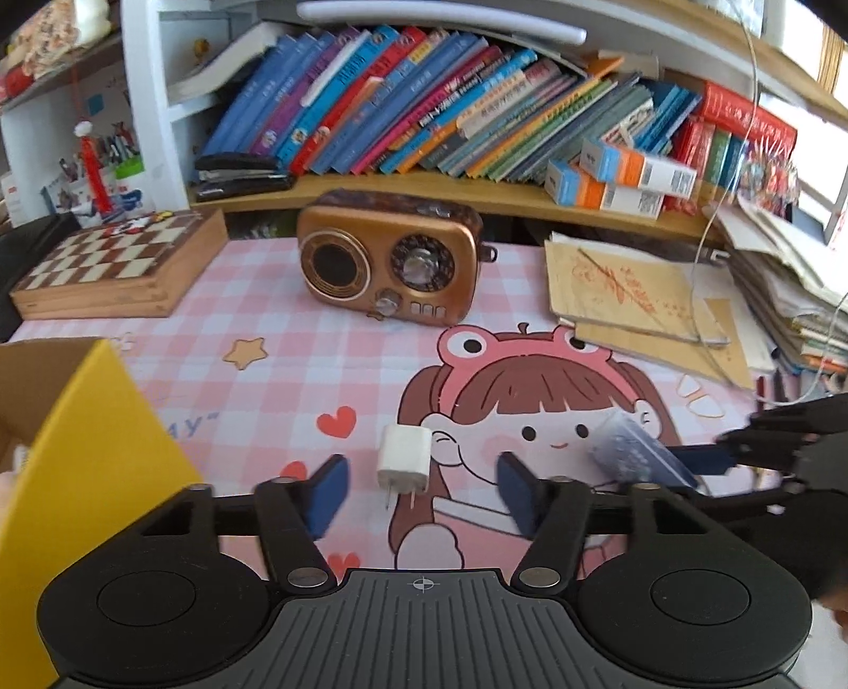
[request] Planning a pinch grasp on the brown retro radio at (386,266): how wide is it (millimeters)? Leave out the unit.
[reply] 92
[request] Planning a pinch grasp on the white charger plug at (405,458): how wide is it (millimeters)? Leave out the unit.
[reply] 26
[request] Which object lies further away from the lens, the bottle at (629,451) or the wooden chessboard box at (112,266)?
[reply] wooden chessboard box
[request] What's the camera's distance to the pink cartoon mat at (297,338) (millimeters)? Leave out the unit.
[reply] 292
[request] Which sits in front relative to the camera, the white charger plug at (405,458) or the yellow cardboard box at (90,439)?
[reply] yellow cardboard box
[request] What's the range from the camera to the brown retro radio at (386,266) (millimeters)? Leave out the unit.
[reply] 275
